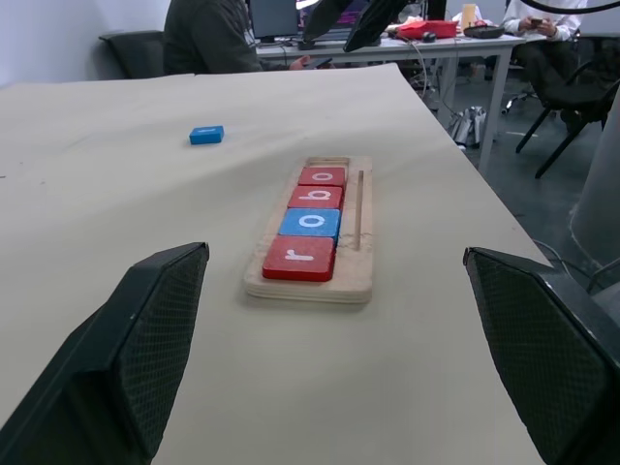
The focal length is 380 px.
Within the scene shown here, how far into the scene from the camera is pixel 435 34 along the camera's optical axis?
1293 mm

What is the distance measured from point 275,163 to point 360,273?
17.0 cm

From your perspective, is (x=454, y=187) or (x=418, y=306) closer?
(x=418, y=306)

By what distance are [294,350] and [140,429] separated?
0.294 ft

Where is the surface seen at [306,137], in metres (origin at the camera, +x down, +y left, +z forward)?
(-0.096, 0.002, 0.370)

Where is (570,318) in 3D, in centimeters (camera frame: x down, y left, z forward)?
(1.4, -4.4, 6.4)

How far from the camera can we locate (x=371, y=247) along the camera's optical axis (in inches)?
7.59

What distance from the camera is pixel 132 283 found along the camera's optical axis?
0.07 metres

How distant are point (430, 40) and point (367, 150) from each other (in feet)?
3.77

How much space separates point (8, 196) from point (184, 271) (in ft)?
0.99

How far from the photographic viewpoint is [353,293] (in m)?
0.17

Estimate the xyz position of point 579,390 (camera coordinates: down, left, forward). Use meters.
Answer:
(0.025, -0.044, 0.061)

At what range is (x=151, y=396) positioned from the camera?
6.7cm

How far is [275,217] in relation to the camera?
0.23 metres

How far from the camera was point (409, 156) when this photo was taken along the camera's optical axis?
0.32 meters

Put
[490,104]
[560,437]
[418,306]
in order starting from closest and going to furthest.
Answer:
[560,437] < [418,306] < [490,104]

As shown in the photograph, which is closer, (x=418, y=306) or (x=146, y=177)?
(x=418, y=306)

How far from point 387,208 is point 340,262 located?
7.5 cm

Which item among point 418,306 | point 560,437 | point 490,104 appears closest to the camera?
point 560,437

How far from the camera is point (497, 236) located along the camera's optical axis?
211 millimetres

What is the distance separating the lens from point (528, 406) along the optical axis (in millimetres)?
74

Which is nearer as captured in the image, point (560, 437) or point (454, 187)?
point (560, 437)

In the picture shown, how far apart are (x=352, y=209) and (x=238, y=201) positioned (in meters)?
0.08
